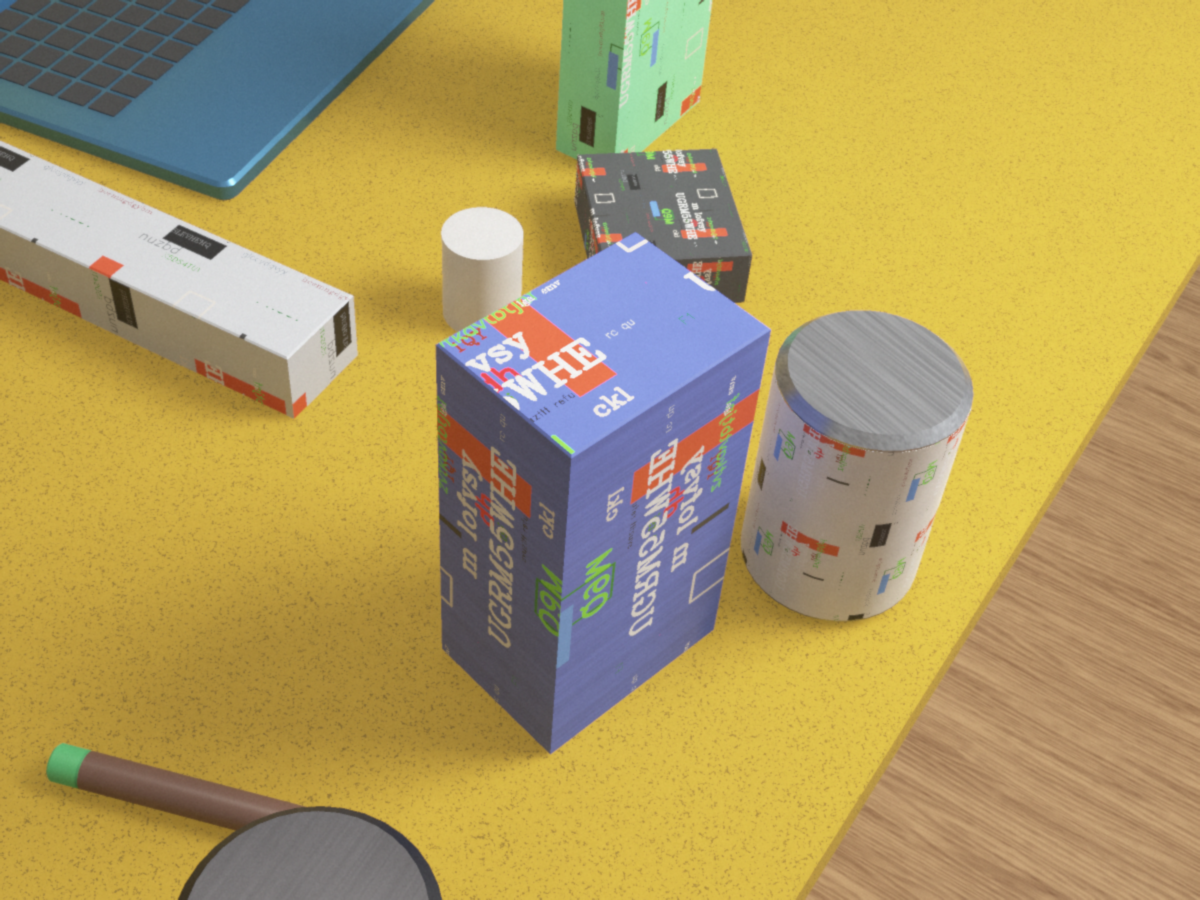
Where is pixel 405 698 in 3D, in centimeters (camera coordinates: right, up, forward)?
(-7.5, -9.5, 60.4)

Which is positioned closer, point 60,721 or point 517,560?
point 517,560

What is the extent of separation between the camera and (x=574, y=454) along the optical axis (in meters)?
0.47

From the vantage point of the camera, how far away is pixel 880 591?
0.63 meters

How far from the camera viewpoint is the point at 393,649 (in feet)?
2.03

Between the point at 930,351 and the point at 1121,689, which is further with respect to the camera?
the point at 1121,689

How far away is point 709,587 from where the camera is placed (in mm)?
605

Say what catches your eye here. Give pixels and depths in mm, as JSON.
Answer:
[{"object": "box", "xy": [666, 211], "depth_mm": 765}, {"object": "cylinder", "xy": [480, 264], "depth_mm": 710}]

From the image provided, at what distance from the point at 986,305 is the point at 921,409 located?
23.0cm

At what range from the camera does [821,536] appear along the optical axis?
1.973 ft

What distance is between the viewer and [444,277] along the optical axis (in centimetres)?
73.0

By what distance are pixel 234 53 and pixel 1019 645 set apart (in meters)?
0.95

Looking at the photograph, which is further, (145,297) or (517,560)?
(145,297)

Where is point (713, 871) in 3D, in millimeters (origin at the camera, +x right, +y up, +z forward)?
(41, -150, 562)

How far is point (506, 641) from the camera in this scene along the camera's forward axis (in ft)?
1.87

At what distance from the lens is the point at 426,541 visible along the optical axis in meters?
0.66

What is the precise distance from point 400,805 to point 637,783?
0.287 feet

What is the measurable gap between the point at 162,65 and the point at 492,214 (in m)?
0.25
